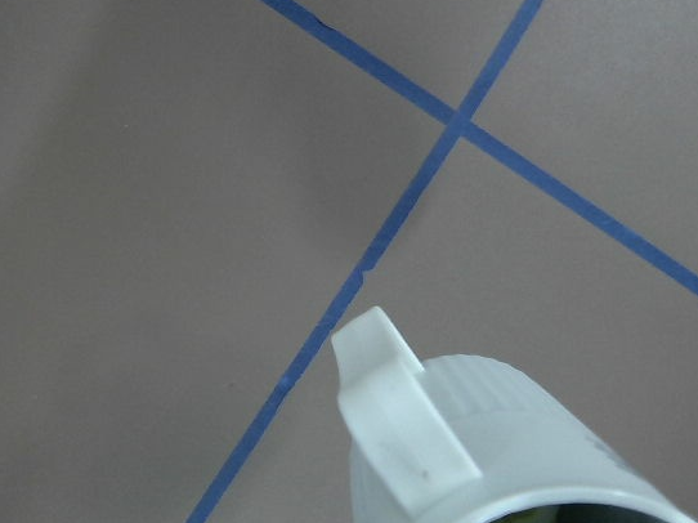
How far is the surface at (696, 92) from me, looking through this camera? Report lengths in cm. About 36.1cm
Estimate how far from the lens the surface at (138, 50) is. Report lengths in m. About 0.328m
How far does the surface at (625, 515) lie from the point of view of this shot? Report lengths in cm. About 18.7cm
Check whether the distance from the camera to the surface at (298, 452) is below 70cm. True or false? True
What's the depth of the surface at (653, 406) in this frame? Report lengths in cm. About 38.8cm
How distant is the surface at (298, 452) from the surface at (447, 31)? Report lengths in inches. About 10.5in
